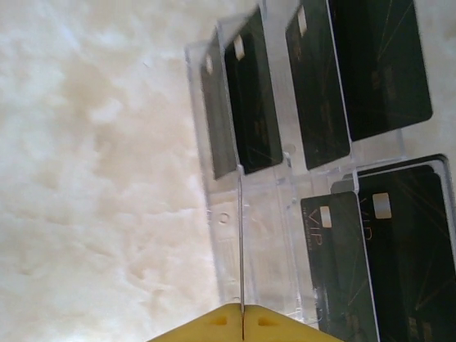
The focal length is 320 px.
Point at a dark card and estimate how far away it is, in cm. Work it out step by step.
Position in the image: (255, 124)
Edge pixels: (241, 30), (262, 169)
Span in the image = sqrt((262 - 241)^2 + (169 - 30)^2) = 141 px
True span ≈ 8.2 cm
Depth = focal length * true span / span in the image = 320 * 8.2 / 141 = 18.6 cm
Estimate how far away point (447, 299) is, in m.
0.118
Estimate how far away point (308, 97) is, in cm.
16.6
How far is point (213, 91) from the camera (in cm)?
21.0
